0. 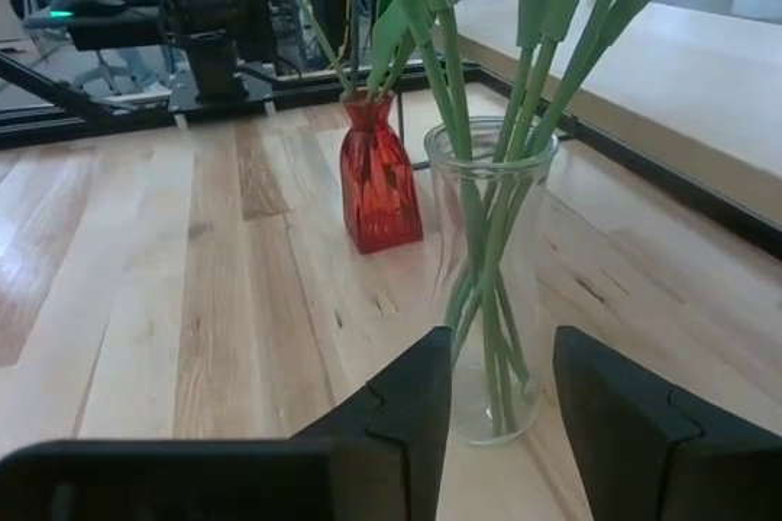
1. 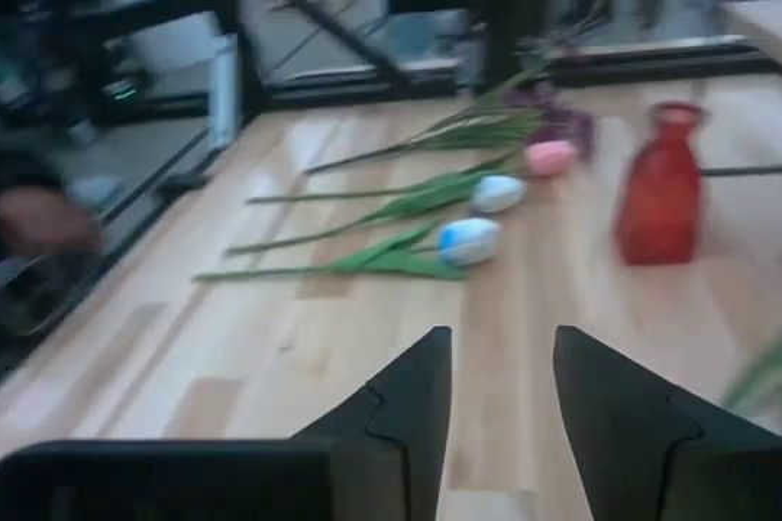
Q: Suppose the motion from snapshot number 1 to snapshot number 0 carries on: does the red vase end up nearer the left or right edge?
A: left
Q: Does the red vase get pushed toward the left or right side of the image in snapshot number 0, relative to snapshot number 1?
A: left
